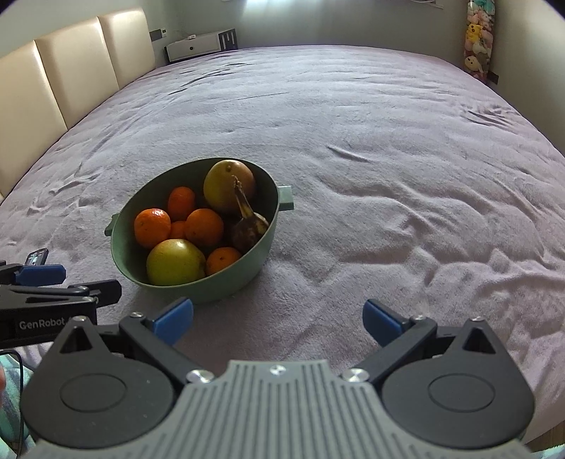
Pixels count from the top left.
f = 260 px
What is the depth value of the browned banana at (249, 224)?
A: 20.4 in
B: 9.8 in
B
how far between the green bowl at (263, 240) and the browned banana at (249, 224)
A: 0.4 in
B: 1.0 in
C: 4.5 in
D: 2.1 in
B
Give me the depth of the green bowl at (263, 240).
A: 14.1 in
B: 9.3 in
B
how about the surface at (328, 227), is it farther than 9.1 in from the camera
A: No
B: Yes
B
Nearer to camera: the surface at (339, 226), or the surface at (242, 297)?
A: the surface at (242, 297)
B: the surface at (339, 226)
A
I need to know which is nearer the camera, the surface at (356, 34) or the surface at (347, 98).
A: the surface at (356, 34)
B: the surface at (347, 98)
B
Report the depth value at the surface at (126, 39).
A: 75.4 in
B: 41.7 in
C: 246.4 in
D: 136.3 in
B
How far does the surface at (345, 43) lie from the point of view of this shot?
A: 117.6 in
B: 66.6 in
B
